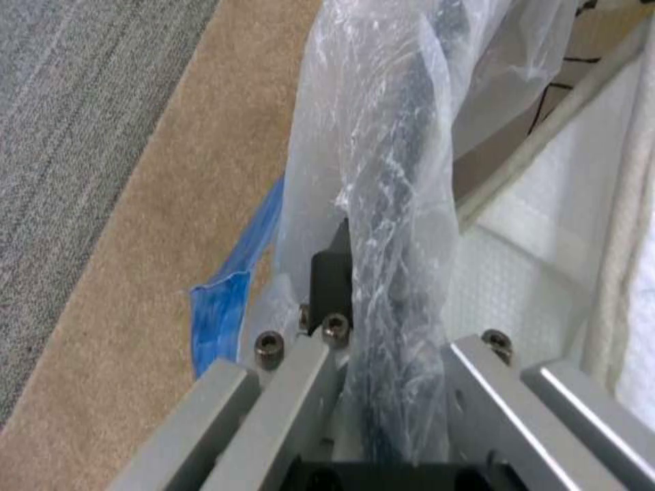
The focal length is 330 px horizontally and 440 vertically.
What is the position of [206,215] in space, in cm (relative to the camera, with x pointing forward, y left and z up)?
(40.1, 14.4, 2.9)

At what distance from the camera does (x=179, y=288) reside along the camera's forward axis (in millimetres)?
386

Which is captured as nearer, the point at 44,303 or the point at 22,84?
the point at 44,303

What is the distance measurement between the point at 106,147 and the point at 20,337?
7.62 inches

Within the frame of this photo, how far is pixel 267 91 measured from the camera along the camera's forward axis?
427 millimetres

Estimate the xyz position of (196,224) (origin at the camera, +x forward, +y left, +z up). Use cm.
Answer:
(39.9, 15.6, 2.2)

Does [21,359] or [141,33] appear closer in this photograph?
[21,359]

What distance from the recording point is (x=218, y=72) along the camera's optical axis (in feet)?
1.42

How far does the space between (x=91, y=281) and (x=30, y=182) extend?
0.14m

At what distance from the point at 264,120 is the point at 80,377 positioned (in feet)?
1.01

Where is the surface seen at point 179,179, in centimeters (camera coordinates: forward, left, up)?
(40.9, 18.1, 6.3)

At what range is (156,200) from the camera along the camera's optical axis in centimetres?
40.5

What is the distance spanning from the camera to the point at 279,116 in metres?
0.42

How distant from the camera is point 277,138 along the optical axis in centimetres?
41.7

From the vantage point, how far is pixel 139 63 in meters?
0.44

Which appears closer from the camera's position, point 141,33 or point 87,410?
point 87,410

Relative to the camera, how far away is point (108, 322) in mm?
381

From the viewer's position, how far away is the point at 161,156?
0.41 m

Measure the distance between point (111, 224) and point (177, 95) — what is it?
14.7 centimetres

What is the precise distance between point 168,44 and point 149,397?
1.117 feet

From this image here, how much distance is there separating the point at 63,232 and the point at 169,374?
19.2 centimetres
